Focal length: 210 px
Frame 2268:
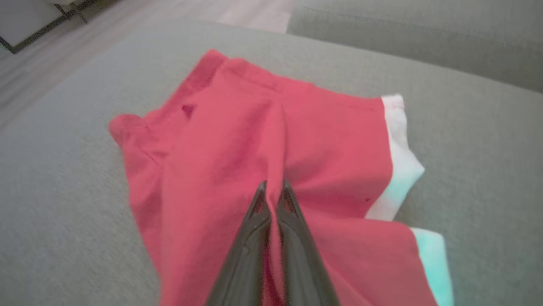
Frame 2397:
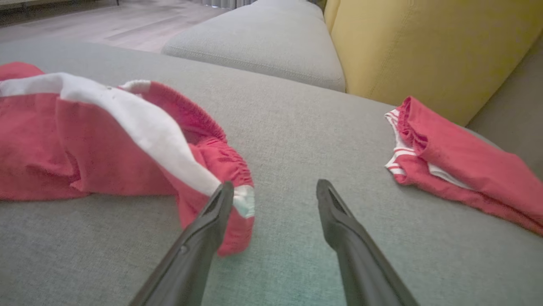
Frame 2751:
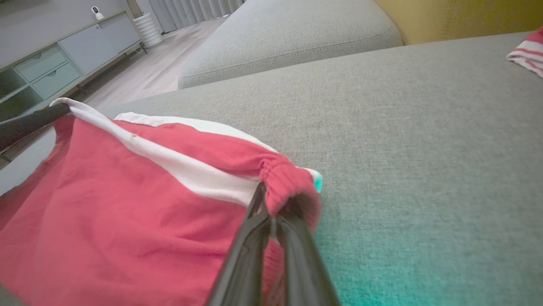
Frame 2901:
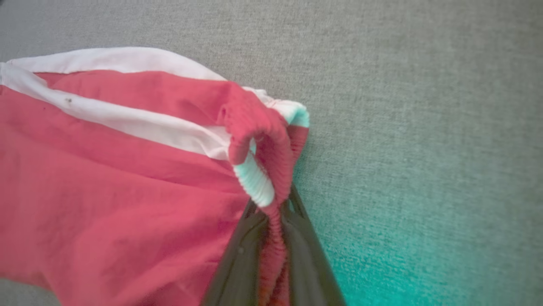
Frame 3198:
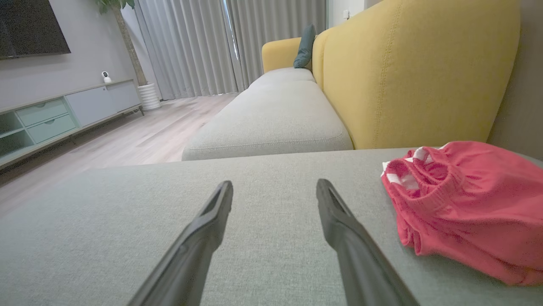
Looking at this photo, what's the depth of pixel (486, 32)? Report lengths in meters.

0.388 metres

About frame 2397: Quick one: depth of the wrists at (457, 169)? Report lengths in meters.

0.212 metres

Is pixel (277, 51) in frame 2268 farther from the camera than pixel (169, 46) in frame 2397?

no

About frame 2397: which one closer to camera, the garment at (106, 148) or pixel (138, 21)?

the garment at (106, 148)

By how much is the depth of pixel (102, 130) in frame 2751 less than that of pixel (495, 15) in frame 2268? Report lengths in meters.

0.064 metres

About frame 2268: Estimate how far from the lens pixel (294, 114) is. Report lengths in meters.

0.177 metres

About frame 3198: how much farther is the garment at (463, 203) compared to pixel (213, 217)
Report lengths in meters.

0.100 metres

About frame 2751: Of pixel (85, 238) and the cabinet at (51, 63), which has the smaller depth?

pixel (85, 238)

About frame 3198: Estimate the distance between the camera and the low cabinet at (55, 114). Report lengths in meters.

1.817 metres

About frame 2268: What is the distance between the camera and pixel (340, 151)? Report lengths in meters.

0.150 metres

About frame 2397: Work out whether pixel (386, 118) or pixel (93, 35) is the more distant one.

pixel (93, 35)

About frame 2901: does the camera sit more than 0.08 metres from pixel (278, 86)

yes

